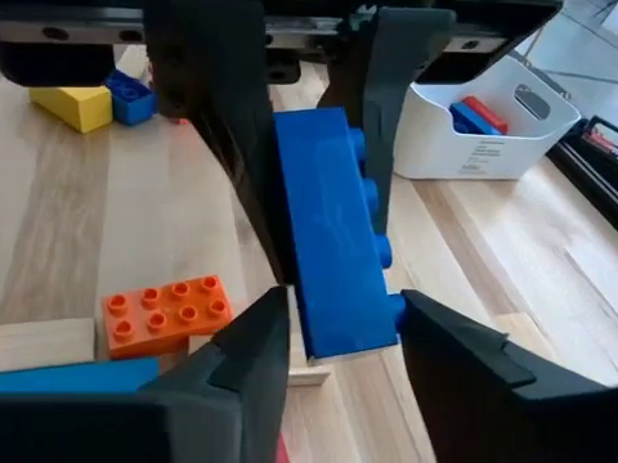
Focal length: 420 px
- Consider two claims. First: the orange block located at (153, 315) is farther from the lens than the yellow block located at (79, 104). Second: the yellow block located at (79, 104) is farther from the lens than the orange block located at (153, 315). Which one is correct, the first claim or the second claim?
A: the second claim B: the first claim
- A
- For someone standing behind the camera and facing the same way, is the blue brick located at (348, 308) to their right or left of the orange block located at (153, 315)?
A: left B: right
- B
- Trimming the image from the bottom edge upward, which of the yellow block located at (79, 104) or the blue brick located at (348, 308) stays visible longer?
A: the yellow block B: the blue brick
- A
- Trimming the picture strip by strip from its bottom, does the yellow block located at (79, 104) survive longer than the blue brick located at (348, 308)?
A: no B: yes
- B
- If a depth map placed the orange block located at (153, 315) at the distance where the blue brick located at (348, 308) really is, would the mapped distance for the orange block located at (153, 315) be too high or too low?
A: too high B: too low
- B
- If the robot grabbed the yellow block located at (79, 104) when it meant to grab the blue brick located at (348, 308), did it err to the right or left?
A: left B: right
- A
